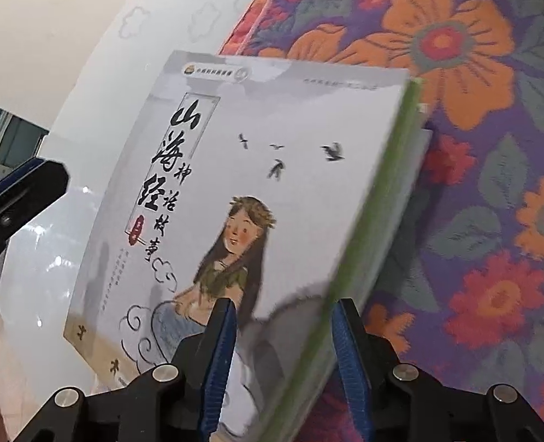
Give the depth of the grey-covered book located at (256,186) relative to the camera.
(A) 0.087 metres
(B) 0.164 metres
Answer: B
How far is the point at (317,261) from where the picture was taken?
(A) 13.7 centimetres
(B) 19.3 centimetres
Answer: A
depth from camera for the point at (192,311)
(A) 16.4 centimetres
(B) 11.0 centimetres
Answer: A
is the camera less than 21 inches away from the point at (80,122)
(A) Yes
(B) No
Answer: A
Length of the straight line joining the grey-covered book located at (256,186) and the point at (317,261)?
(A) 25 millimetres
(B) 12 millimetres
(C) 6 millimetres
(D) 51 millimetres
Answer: D
